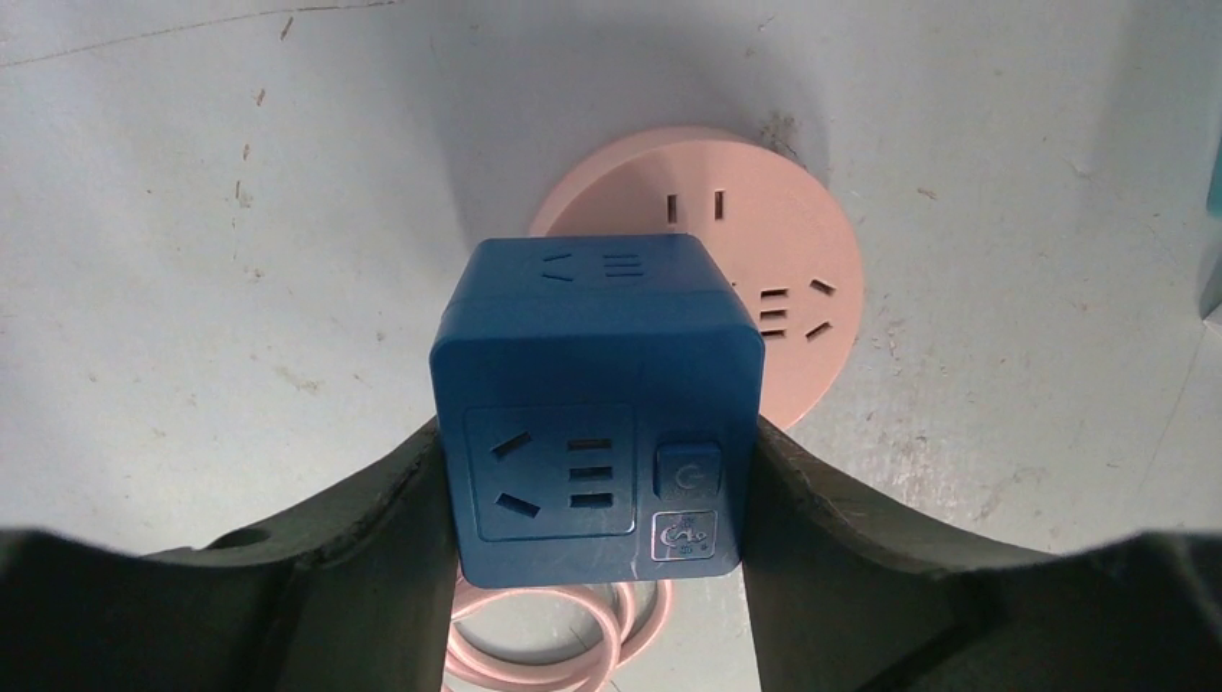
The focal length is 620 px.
depth at the blue cube plug = 11 cm
depth at the pink round socket = 16 cm
the blue cube plug breadth = 6 cm
